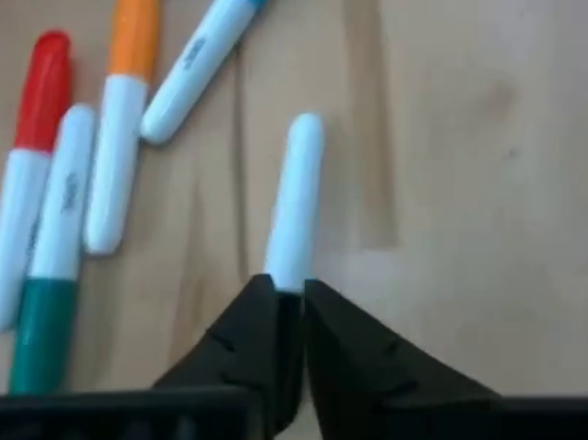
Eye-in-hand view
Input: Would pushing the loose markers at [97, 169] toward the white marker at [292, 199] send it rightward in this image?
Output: Yes
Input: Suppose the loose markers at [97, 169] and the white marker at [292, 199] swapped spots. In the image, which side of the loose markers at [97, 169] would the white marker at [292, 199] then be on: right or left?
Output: Left
